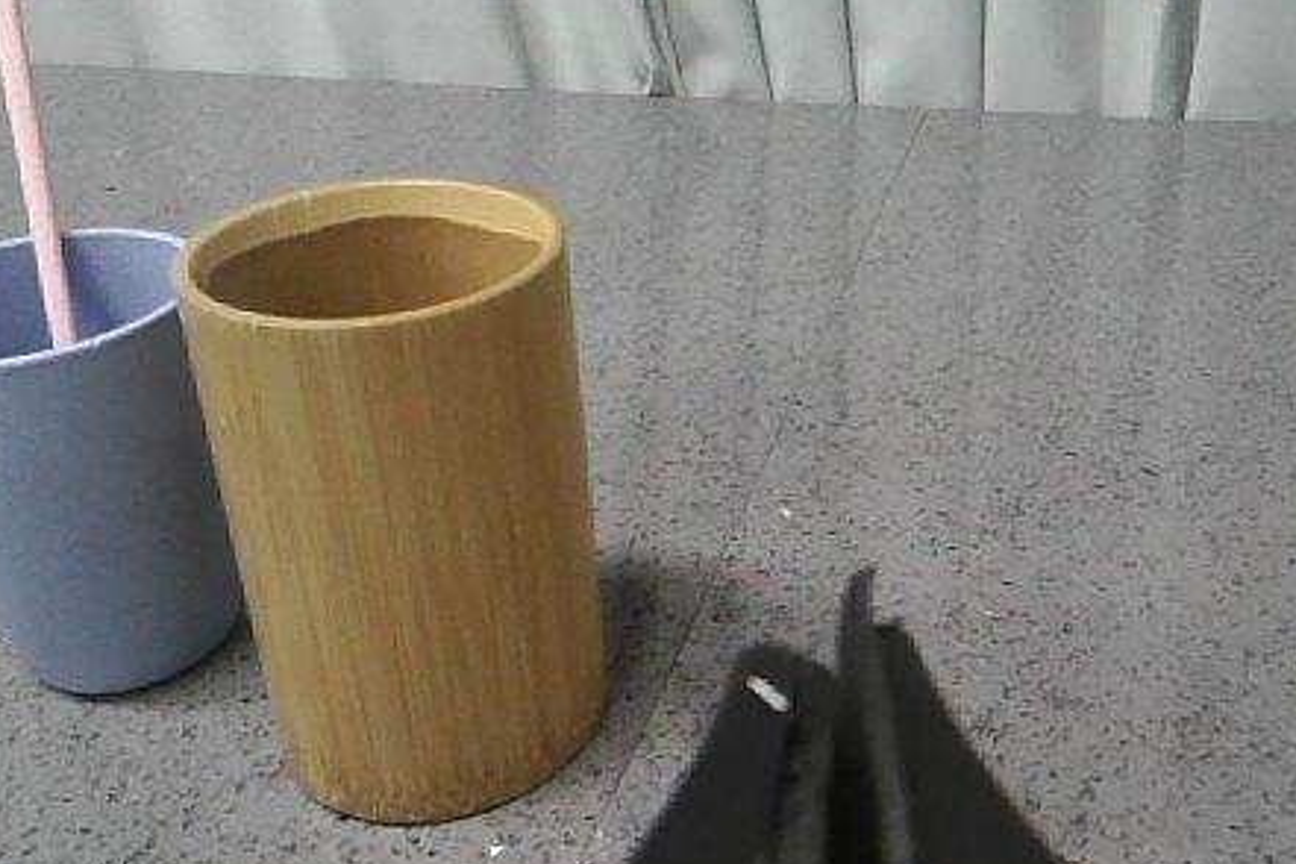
the bamboo cylinder est. width: 3in.
the bamboo cylinder measured length: 6in.
estimated 3D distance, the bamboo cylinder at pixel (377, 327) to the blue cup at pixel (57, 459): 4in.
the bamboo cylinder-the blue cup closer to camera: The bamboo cylinder.
